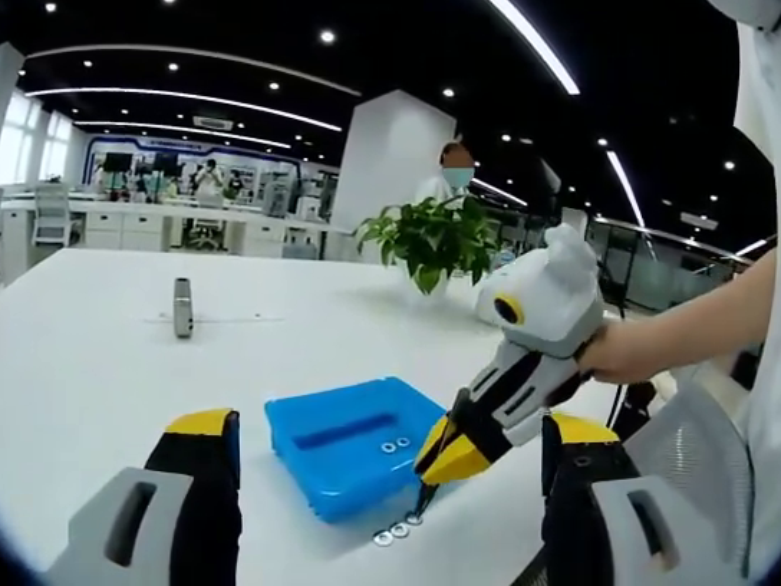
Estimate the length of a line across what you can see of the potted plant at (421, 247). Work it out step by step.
Real span: about 30.8 cm
Opposite edges: (381, 255), (491, 234)
Span in the image = sqrt((491 - 381)^2 + (255 - 234)^2) = 112 px
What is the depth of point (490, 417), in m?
0.179
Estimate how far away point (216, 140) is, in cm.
449.5
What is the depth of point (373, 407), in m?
0.324
